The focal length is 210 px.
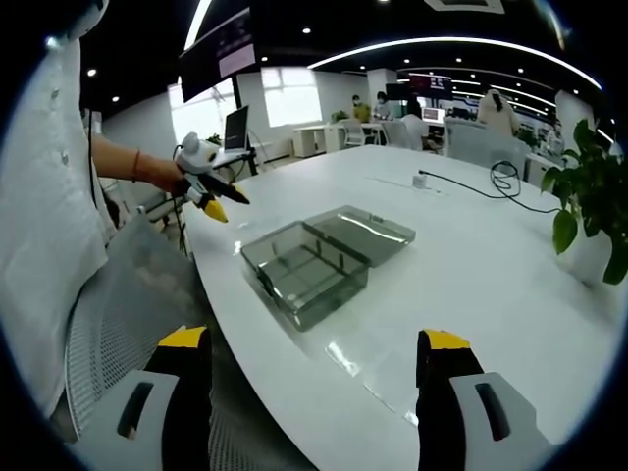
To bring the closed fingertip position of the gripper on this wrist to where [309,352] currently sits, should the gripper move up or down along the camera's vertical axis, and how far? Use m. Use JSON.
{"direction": "down", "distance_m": 0.062}

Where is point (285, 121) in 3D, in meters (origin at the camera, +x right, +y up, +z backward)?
(-0.785, 3.112, -4.770)

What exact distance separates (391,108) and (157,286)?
13.455ft

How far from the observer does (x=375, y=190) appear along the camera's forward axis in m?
0.563

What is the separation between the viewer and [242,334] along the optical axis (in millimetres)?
232

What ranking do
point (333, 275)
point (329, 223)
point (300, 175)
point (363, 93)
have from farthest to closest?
point (363, 93)
point (300, 175)
point (329, 223)
point (333, 275)

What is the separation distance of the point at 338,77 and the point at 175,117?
15.552 feet

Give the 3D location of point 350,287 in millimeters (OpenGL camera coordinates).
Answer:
(43, -57, -243)

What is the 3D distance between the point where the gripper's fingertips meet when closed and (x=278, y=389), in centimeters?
10.8

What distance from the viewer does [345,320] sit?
0.773 ft

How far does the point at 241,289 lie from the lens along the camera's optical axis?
30.1cm

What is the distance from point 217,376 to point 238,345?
52 millimetres

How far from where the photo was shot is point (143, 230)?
0.903ft

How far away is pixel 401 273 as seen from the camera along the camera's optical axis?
0.286 m

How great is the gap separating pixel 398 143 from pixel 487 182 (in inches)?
63.85

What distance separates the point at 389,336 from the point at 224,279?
270mm

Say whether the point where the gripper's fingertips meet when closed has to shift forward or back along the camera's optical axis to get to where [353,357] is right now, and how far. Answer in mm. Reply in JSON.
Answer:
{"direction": "forward", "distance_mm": 66}

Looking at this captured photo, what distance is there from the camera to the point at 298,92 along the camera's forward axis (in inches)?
181.80

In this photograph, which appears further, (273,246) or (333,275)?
(273,246)

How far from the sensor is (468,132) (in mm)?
1028

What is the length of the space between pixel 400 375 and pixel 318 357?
90 mm

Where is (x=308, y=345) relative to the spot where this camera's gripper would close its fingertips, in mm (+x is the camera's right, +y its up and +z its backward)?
(-11, -57, -87)

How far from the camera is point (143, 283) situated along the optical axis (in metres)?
0.205

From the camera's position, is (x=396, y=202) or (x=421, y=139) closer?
(x=396, y=202)

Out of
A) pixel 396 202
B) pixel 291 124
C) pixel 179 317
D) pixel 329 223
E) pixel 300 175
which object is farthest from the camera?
pixel 291 124

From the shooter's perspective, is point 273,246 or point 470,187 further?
point 470,187

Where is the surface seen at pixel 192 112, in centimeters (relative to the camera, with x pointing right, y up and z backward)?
(-283.3, 296.0, -352.3)
